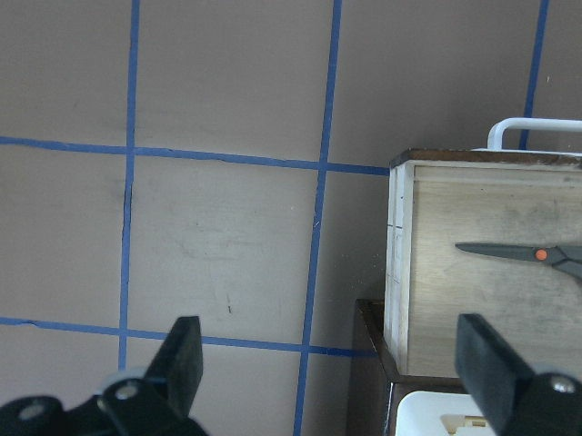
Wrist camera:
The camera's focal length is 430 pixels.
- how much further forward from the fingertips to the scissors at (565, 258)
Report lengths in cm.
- 24.6 centimetres
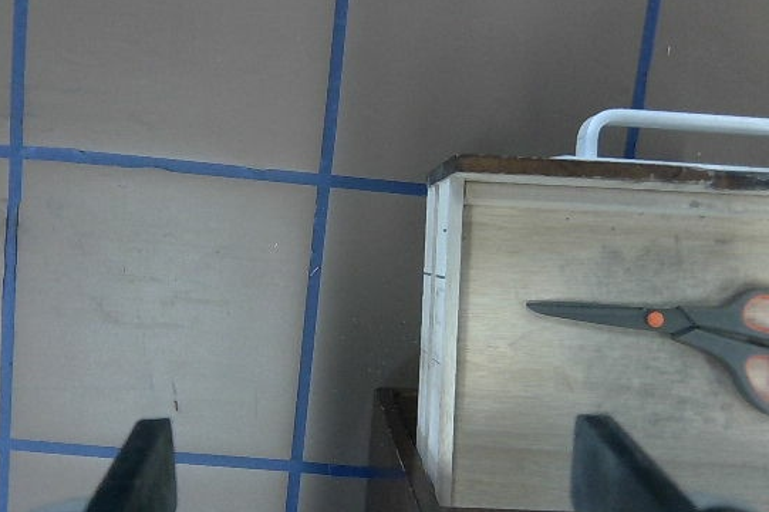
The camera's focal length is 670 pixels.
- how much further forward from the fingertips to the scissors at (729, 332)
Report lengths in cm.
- 25.8 centimetres
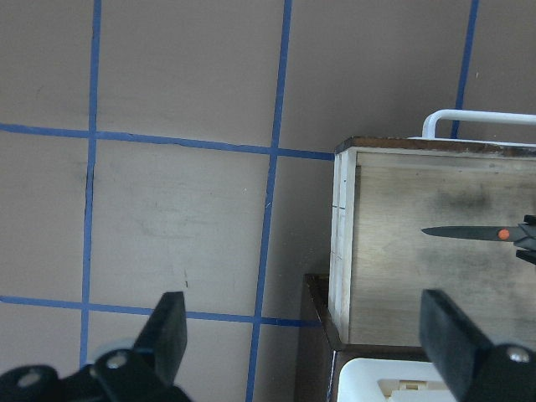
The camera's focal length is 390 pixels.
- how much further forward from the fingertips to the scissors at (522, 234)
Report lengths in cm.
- 21.7 centimetres
